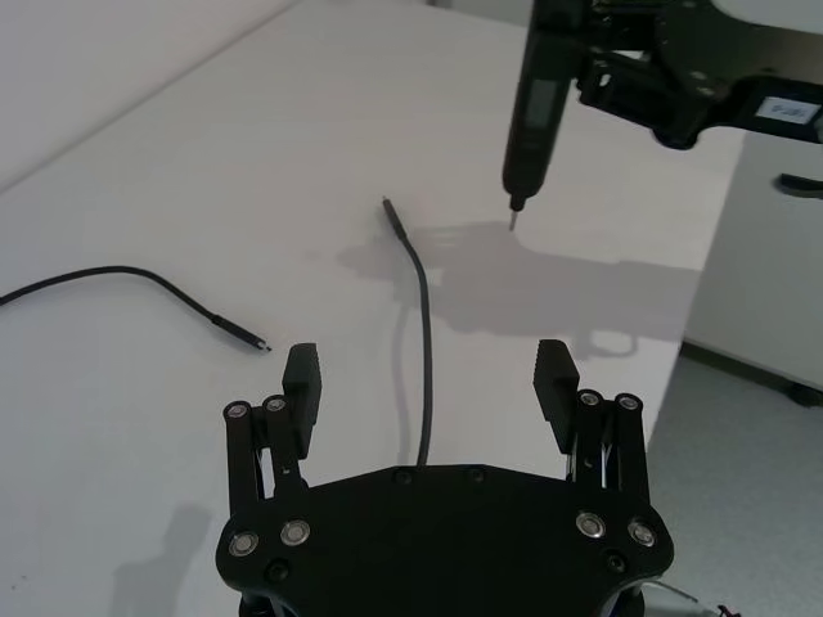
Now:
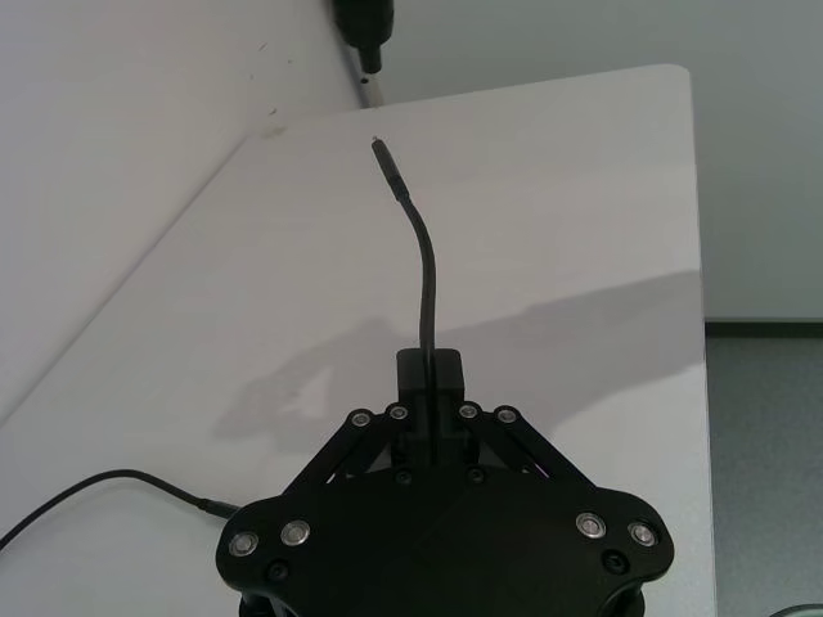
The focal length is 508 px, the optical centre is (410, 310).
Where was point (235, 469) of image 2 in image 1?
[249, 301]
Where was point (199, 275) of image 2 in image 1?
[241, 113]
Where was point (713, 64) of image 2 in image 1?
hidden
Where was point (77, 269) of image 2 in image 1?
[121, 60]
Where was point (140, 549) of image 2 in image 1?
[148, 340]
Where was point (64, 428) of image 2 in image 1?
[85, 212]
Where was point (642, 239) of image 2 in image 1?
[663, 229]
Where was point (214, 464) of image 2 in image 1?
[229, 290]
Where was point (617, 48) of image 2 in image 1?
hidden
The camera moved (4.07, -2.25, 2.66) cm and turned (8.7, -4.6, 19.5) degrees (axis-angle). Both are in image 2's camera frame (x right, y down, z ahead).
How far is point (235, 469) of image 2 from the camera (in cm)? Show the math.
In image 1: (249, 301)
Lens distortion: small
Without the rotation = (249, 301) rotated by (-8.7, 4.6, -19.5) degrees = (309, 424)
Disparity in x = 309 - 235 = 74 px
Pixels from centre = 309 - 410 = -101 px
Depth = (focal length * move right - pixels from centre * move ahead) / disparity = (508 * 4.07 - (-101) * 2.66) / 74 = (2067.56 - (-268.66)) / 74 = 2336.22 / 74 = 31.6 cm
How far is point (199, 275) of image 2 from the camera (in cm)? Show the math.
In image 1: (241, 113)
Lens distortion: small
Without the rotation = (241, 113) rotated by (-8.7, 4.6, -19.5) degrees = (250, 256)
Disparity in x = 250 - 199 = 51 px
Pixels from centre = 250 - 410 = -160 px
Depth = (focal length * move right - pixels from centre * move ahead) / disparity = (508 * 4.07 - (-160) * 2.66) / 51 = (2067.56 - (-425.6)) / 51 = 2493.16 / 51 = 48.9 cm
